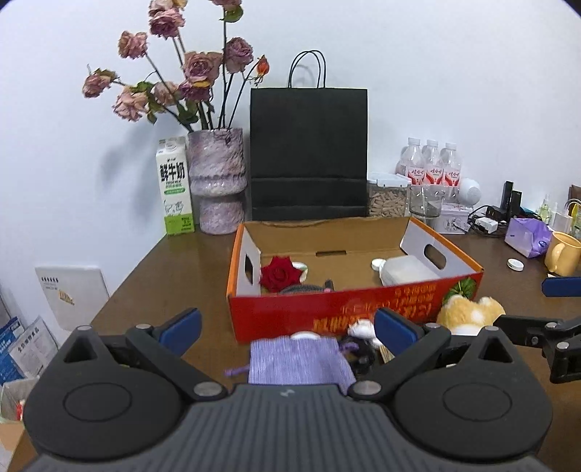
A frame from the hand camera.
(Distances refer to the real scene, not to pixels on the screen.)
Measured point to point, pixel (283, 122) and pixel (441, 294) are 17.7in apart.
The picture puts pixel (283, 122) at a depth of 21.2in.
The distance separating pixel (476, 260) and pixel (123, 247) is roughly 38.2in.
In camera coordinates, pixel (449, 112) has a depth of 24.0in.
The depth of pixel (123, 247) is 29.9in.
Measured point to point, pixel (207, 332) and pixel (449, 112) are 31.4in apart.
The camera is separated from pixel (207, 332) by 12.7in.
